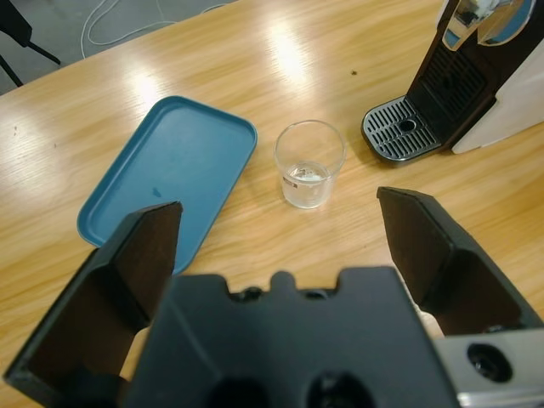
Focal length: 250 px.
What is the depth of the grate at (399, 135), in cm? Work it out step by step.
Actual span: about 8.2 cm
Opposite edges: (378, 106), (415, 157)
Span in pixels = sqrt((415 - 378)^2 + (157 - 106)^2) = 63 px
Distance from the camera = focal length * actual span / span in pixels = 250 * 8.2 / 63 = 32.5 cm
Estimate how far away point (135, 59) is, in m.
0.419
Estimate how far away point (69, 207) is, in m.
0.346
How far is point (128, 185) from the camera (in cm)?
34.8
